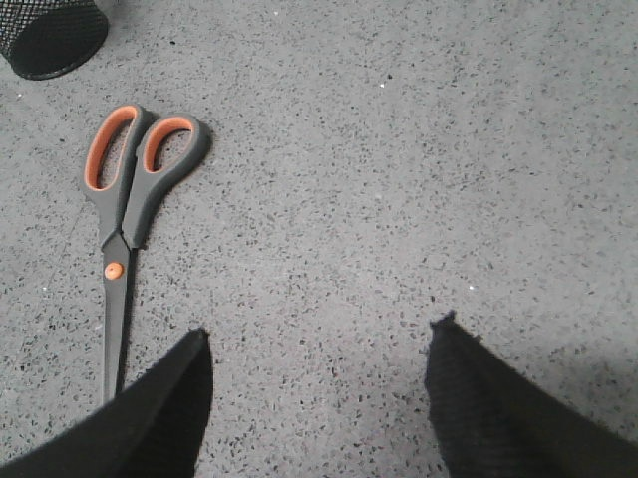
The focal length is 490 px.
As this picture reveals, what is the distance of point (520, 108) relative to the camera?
0.938 ft

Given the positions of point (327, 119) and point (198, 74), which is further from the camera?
point (198, 74)

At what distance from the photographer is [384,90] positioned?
0.31 metres

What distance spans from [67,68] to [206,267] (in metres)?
0.22

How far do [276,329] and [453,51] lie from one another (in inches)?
8.26

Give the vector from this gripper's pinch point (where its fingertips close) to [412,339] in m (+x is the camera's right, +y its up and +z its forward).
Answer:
(0.042, -0.021, 0.115)

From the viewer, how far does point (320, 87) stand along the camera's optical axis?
32.4 cm

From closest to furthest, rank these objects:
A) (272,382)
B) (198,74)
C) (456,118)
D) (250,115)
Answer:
(272,382), (456,118), (250,115), (198,74)

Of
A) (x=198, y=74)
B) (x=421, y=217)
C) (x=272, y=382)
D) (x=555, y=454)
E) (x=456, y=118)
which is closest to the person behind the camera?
(x=555, y=454)

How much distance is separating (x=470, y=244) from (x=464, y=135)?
0.07 metres

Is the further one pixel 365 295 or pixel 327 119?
pixel 327 119

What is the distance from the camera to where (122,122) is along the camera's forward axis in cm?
33.0

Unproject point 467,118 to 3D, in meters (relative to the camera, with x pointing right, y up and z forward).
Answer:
(0.085, 0.065, 0.289)

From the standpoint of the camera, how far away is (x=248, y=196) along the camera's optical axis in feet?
0.95

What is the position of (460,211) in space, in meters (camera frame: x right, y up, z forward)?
(0.073, 0.009, 0.260)

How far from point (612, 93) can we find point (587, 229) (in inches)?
3.62

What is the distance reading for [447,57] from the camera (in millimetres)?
316

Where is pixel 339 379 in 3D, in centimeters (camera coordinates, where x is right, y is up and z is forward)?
(0.8, -7.1, 22.9)

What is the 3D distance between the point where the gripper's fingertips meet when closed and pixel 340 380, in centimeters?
11.8

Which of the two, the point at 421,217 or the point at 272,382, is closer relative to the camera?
the point at 272,382

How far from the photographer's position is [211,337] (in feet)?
0.82

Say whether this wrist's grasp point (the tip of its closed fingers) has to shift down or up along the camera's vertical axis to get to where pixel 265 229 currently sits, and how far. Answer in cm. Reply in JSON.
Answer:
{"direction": "up", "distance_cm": 3.1}

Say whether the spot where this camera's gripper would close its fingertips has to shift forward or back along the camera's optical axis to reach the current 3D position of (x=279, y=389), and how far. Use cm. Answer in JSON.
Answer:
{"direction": "forward", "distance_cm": 11.4}

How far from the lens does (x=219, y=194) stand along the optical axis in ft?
0.97

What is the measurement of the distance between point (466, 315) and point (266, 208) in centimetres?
12.4

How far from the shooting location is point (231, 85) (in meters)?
0.34

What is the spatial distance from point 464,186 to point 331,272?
0.09 m
